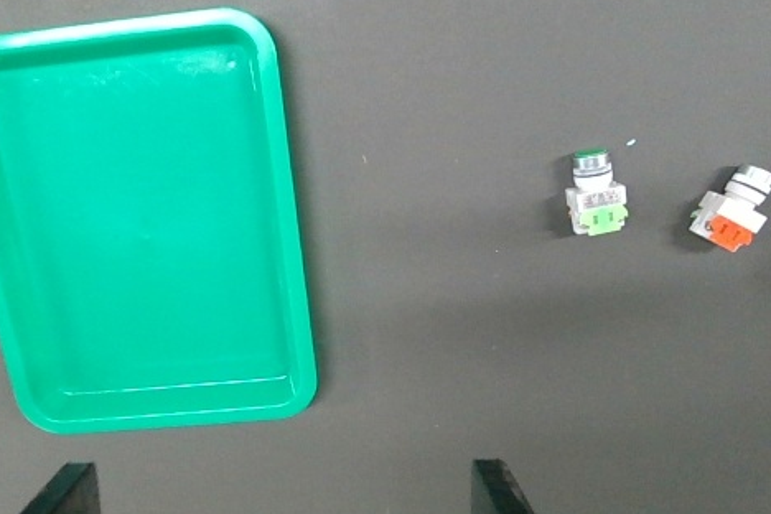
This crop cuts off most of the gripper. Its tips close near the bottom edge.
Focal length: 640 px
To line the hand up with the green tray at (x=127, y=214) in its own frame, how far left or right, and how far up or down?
left by 15.6 centimeters and up by 6.9 centimeters

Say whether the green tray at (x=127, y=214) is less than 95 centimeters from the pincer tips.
yes

